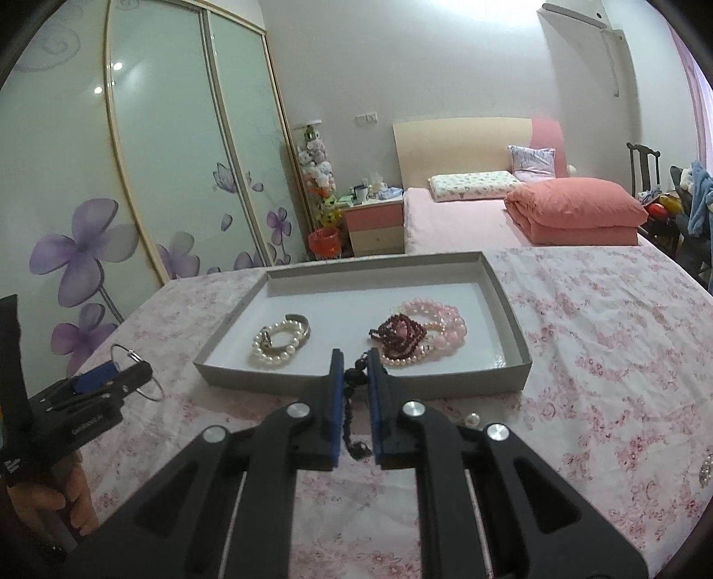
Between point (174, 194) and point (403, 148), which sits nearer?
point (174, 194)

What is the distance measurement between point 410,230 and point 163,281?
121.1cm

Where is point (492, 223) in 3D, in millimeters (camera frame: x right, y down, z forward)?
(716, -350, 1278)

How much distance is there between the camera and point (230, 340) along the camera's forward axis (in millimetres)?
322

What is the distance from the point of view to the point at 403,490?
148 millimetres

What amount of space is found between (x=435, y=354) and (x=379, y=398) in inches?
7.06

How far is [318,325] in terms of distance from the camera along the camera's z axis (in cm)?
33.1

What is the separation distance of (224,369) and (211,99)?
65.69 inches

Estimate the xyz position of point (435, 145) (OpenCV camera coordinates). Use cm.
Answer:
(63.4, -114.8, 188.2)

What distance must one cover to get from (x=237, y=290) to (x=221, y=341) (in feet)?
0.61

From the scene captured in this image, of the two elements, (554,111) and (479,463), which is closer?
(479,463)

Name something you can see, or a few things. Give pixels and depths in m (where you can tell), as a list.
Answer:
- pearl bracelet [277, 341]
- dark beaded strand [354, 378]
- worktop [601, 355]
- dark red strand [399, 335]
- loose pearl earring [471, 417]: 0.184 m

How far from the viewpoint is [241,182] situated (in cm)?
148.8

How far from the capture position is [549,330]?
0.24 metres

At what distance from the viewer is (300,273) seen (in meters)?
0.41

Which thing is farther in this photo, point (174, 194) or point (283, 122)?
point (283, 122)

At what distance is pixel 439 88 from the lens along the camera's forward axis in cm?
166.9

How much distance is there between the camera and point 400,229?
202.1 cm
